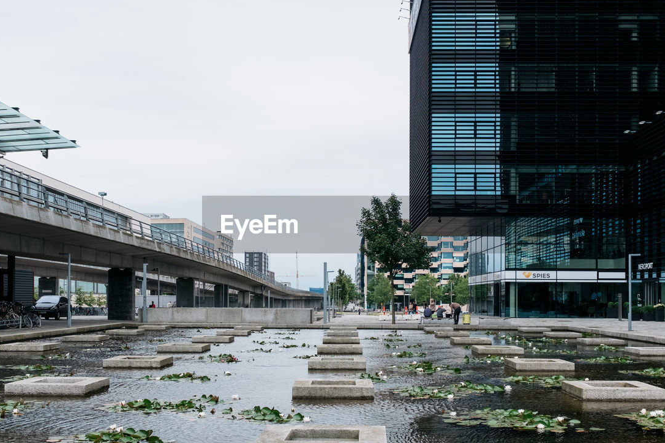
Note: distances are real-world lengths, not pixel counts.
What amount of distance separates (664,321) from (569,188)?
13983 mm

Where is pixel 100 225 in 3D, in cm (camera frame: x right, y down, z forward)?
(-1161, 20, 3375)

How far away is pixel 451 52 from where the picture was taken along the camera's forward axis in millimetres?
61152

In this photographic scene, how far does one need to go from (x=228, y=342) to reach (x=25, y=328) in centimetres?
1366

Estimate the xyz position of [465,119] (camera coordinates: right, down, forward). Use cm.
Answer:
(1188, -910, 6081)

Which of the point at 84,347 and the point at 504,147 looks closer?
the point at 84,347

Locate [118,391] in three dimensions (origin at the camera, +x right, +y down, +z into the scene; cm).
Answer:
(-379, 301, 1193)

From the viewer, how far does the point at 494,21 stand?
61.2m

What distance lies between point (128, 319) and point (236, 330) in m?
17.2

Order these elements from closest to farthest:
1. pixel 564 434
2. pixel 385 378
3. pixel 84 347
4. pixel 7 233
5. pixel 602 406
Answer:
pixel 564 434
pixel 602 406
pixel 385 378
pixel 84 347
pixel 7 233

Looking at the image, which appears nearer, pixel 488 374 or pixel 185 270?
pixel 488 374

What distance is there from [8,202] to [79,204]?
30.1ft

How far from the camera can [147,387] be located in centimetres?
1253

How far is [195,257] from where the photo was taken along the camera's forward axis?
5040 centimetres

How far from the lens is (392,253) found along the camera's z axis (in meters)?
43.7

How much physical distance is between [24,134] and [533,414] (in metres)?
31.7

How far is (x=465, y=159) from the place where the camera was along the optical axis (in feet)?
198

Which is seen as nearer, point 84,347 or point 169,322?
point 84,347

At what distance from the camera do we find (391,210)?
1776 inches

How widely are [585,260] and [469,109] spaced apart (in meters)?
16.4

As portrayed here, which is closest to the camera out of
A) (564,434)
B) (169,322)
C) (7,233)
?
(564,434)

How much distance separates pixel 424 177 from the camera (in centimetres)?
6426

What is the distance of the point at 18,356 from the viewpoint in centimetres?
1891
